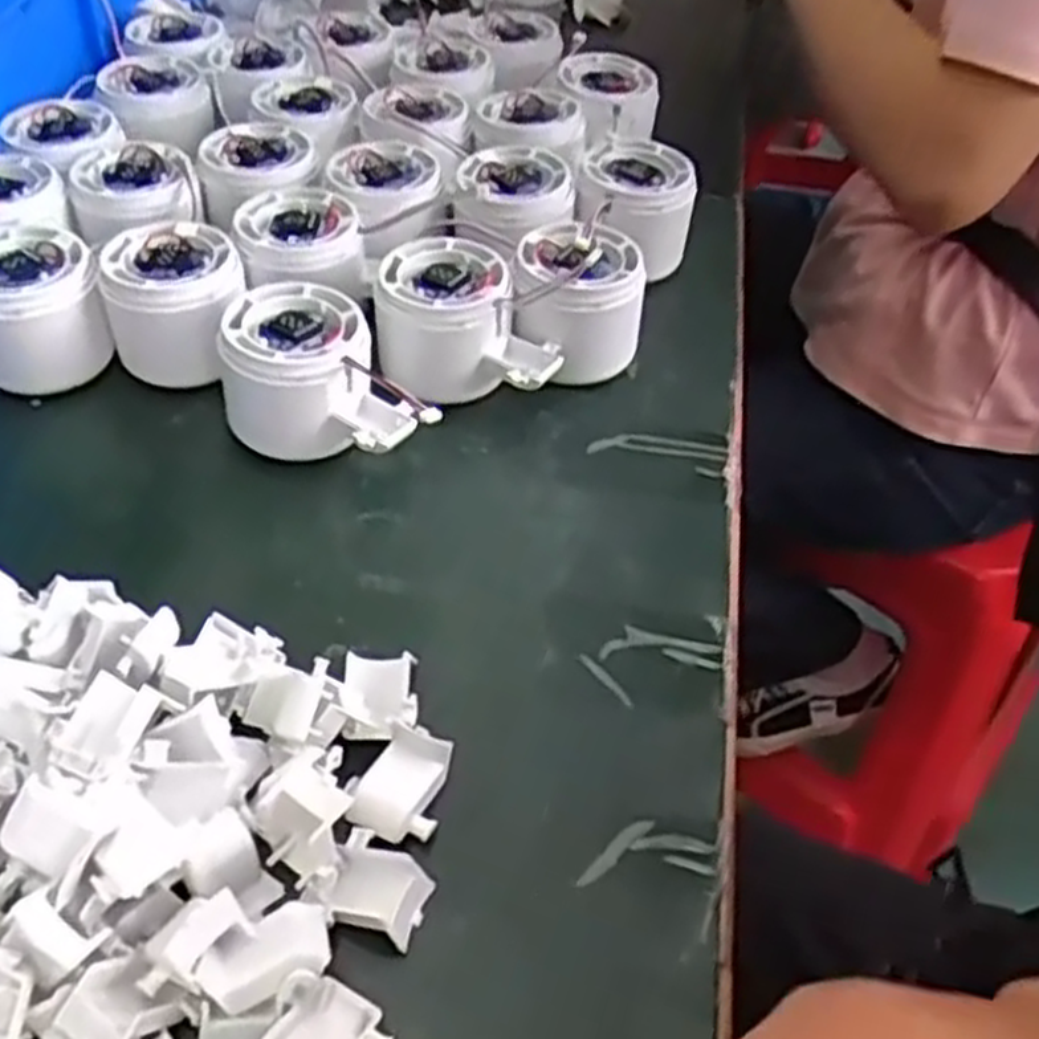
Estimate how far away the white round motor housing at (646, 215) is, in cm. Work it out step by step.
Endpoints: (648, 140), (648, 283)
Physical size ≈ 7.1 cm
Size in the image = 283 - 140 = 143 px
Focal length ≈ 1060 px
Depth = focal length * physical size / size in the image = 1060 * 7.1 / 143 = 52.6 cm
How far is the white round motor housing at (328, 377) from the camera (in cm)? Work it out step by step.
Endpoints: (225, 414), (441, 414)
Physical size ≈ 8.7 cm
Size in the image = 441 - 225 = 216 px
Depth = focal length * physical size / size in the image = 1060 * 8.7 / 216 = 42.7 cm
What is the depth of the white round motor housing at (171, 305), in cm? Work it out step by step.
Endpoints: (173, 222), (173, 389)
Physical size ≈ 7.2 cm
Size in the image = 389 - 222 = 167 px
Depth = focal length * physical size / size in the image = 1060 * 7.2 / 167 = 45.7 cm
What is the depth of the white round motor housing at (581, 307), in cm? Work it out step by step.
Endpoints: (574, 221), (574, 386)
Physical size ≈ 7.3 cm
Size in the image = 386 - 221 = 165 px
Depth = focal length * physical size / size in the image = 1060 * 7.3 / 165 = 46.9 cm
